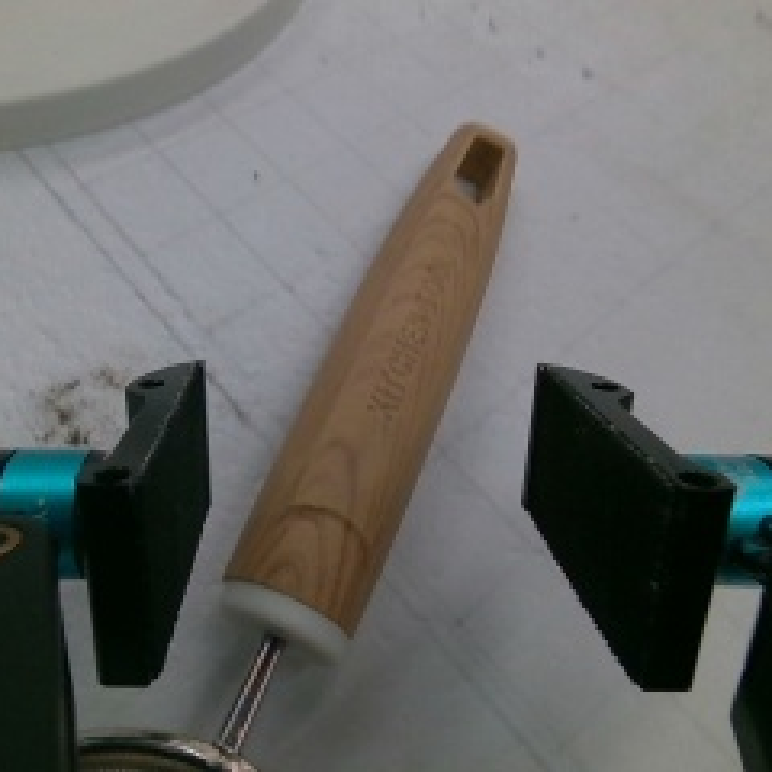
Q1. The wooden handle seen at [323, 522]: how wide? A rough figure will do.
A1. 2 cm.

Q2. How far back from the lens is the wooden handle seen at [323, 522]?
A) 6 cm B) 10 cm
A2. B)

